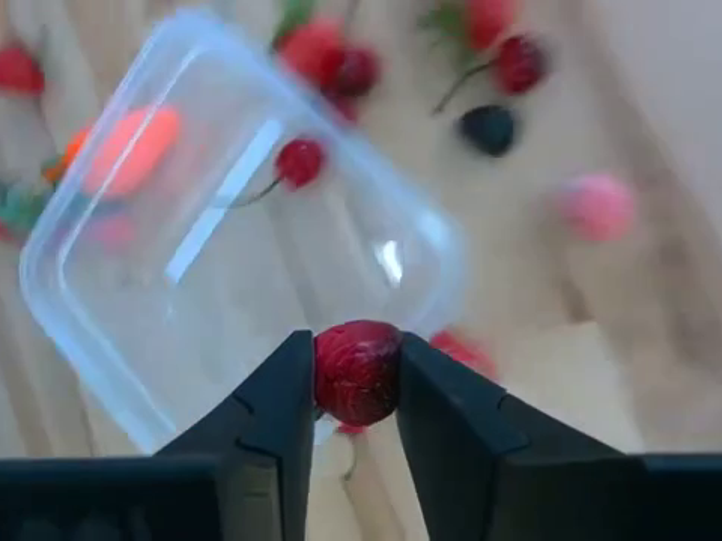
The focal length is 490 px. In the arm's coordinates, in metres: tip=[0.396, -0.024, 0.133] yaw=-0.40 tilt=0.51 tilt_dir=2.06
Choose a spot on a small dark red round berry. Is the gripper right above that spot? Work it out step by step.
Small dark red round berry: pixel (358, 370)
Where the gripper would land: (366, 354)
Error right in the image: about 0.005 m
Error up in the image: about 0.002 m
Image right, in the arm's axes = (cos(yaw), sin(yaw)) = (cos(-0.40), sin(-0.40)) = (0.921, -0.389)
Image up, in the arm's axes = (-sin(yaw), cos(yaw)) = (0.389, 0.921)
Move = error right * image right + error up * image up = 0.005 * (0.921, -0.389) + 0.002 * (0.389, 0.921) = (0.005, 0.000) m
Target = tip + move = (0.396, -0.024) + (0.005, 0.000) = (0.401, -0.024) m
Length of the move = sqrt(0.005^2 + 0.000^2) = 0.005 m
Lined up (within 0.02 m)? 0.005 < 0.02, so yes
